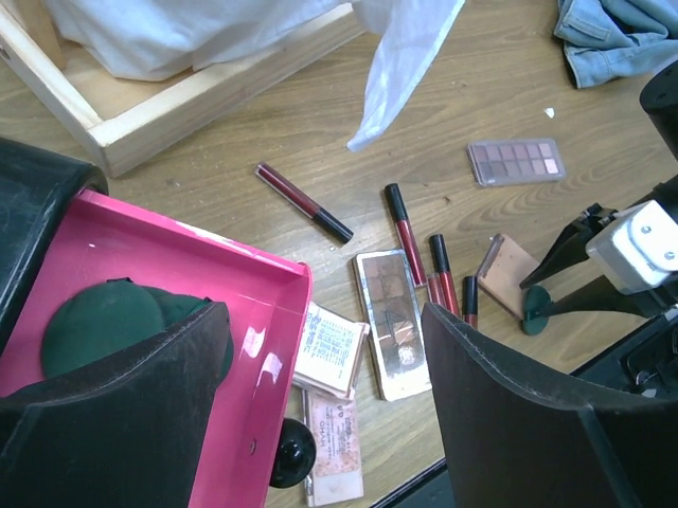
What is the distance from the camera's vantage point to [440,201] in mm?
432

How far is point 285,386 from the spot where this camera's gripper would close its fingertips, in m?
0.05

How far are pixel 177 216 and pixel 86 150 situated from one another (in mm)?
85

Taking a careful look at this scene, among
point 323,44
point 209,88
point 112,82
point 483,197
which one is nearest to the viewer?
point 209,88

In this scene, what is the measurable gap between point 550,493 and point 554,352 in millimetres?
422

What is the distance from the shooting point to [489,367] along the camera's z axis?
8.7 cm

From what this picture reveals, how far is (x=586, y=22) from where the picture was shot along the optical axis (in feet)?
1.76

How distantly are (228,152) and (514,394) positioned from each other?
341 mm

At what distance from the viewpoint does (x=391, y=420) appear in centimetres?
35.4

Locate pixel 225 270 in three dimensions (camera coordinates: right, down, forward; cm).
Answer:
(-5.8, 0.6, 20.6)

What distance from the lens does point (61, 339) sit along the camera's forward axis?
16.9cm

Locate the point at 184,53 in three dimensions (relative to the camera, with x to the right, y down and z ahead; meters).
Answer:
(-0.116, -0.152, 0.304)

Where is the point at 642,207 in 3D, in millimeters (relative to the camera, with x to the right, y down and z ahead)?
(191, -33, 261)

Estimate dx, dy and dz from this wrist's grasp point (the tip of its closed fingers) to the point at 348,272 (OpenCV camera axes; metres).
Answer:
(0.012, -0.007, 0.226)

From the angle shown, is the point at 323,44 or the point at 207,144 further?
the point at 323,44

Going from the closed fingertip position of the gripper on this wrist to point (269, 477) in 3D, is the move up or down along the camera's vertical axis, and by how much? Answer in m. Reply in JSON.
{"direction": "down", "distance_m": 0.072}

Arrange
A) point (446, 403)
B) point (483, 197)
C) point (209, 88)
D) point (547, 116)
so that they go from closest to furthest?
point (446, 403) → point (209, 88) → point (483, 197) → point (547, 116)

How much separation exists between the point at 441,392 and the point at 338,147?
0.32m

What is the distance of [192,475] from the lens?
0.378ft

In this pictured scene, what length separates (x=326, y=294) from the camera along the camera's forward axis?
1.189 feet

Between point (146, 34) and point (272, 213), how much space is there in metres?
0.16

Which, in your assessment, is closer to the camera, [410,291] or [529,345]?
[410,291]

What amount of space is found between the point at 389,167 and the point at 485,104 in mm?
172

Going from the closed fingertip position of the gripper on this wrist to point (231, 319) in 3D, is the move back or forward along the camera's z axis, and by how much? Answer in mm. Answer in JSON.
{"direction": "forward", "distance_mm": 58}

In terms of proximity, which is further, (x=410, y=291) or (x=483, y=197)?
(x=483, y=197)

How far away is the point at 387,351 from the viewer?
0.36 meters

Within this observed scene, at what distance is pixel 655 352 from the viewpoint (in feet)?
1.56
